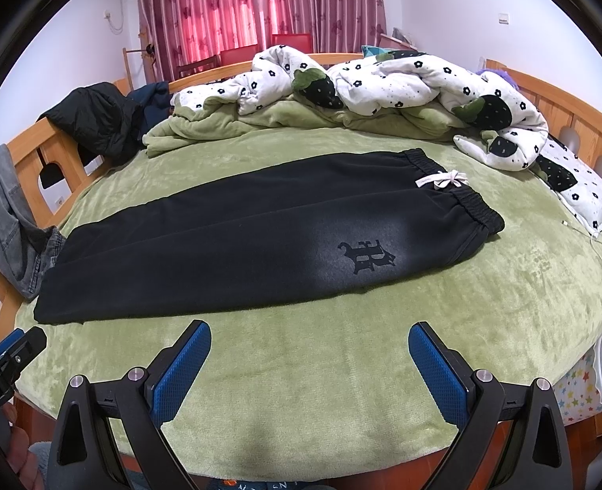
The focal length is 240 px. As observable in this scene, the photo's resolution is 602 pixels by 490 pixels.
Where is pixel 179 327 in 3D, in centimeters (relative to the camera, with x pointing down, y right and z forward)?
(10.2, -15.5, 26.8)

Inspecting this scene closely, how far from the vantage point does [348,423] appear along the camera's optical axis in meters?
0.183

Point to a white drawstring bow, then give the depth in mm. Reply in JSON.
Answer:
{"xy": [443, 178], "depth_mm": 406}

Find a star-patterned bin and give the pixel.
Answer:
(599, 379)

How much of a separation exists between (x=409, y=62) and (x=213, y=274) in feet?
2.457

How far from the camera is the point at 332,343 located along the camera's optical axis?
0.802 ft

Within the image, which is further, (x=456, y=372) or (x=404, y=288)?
(x=404, y=288)

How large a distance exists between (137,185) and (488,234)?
873mm

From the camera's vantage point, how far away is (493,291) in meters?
0.256

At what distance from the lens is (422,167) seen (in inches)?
17.70

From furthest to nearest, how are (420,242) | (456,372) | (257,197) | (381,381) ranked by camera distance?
(257,197), (420,242), (381,381), (456,372)

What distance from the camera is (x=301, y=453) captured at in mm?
164

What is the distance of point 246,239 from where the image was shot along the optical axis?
1.119ft

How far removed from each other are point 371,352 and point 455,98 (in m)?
0.730

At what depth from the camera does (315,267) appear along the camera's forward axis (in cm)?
30.0

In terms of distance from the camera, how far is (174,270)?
317 millimetres

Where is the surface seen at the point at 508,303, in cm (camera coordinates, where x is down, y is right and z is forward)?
(7.7, 28.5, 23.7)

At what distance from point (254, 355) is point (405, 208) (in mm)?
305

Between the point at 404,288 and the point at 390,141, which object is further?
the point at 390,141
